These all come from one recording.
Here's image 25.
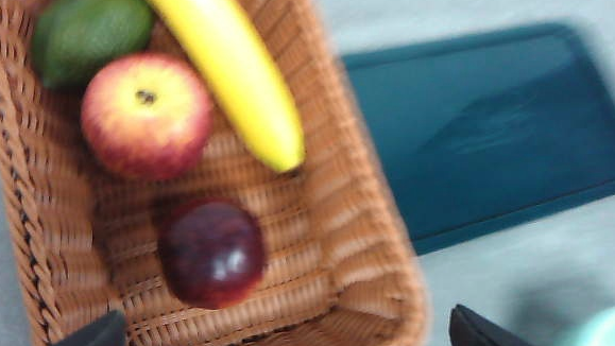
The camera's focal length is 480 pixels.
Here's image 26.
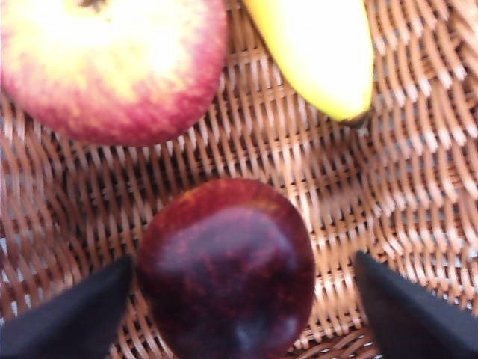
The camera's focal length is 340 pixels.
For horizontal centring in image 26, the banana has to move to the left.
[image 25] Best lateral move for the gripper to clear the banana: right.
